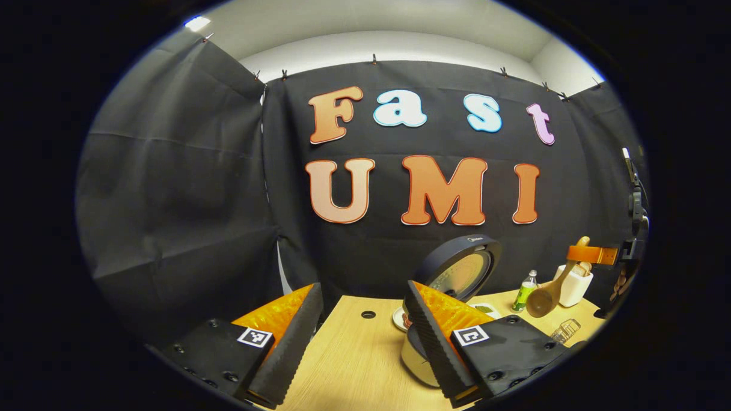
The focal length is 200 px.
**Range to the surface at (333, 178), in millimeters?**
844 millimeters

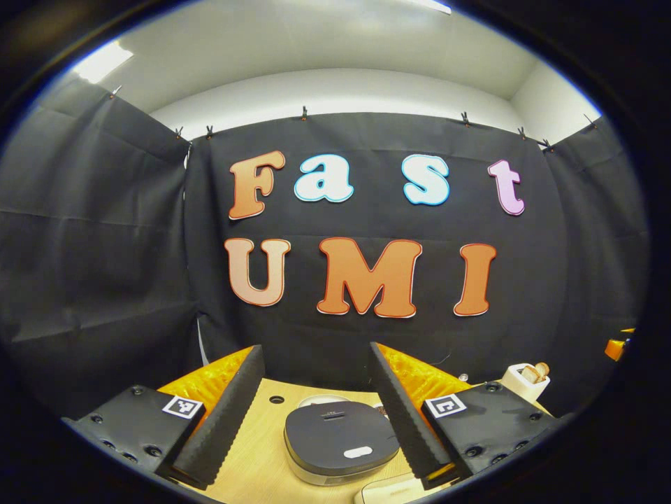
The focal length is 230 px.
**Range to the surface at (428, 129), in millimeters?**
800 millimeters

